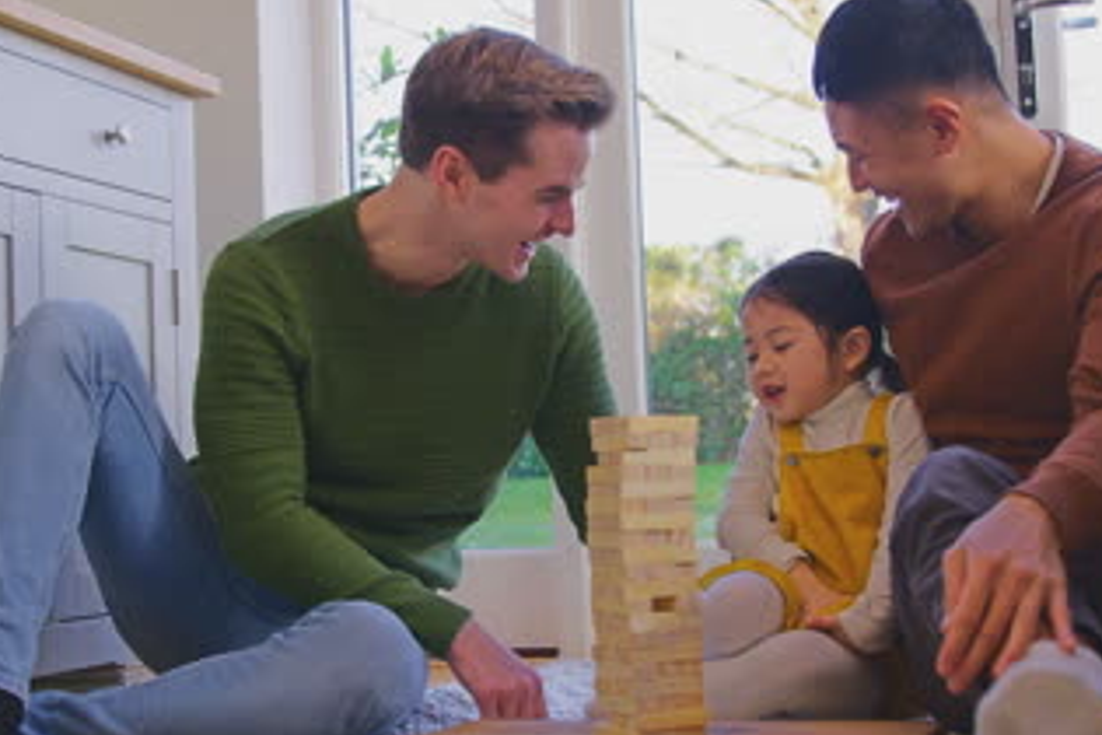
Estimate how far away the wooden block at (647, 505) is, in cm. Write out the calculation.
Edge pixels: (587, 505), (695, 507)
Physical span ≈ 8.6 cm
Apparent span = √((695 − 587)² + (507 − 505)²) = 108 px
Focal length ≈ 1720 px
Distance from the camera = focal length × physical span / apparent span = 1720 × 8.6 / 108 = 137.0 cm
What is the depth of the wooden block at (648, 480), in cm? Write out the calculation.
Edge pixels: (587, 481), (696, 483)
Physical span ≈ 8.7 cm
Apparent span = √((696 − 587)² + (483 − 481)²) = 109 px
Distance from the camera = focal length × physical span / apparent span = 1720 × 8.7 / 109 = 137.3 cm
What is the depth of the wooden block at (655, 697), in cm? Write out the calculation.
Edge pixels: (595, 693), (704, 701)
Physical span ≈ 8.8 cm
Apparent span = √((704 − 595)² + (701 − 693)²) = 109 px
Distance from the camera = focal length × physical span / apparent span = 1720 × 8.8 / 109 = 138.9 cm
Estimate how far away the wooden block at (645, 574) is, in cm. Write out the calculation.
Edge pixels: (591, 577), (698, 577)
Physical span ≈ 8.5 cm
Apparent span = 698 − 591 = 107 px
Distance from the camera = focal length × physical span / apparent span = 1720 × 8.5 / 107 = 136.6 cm
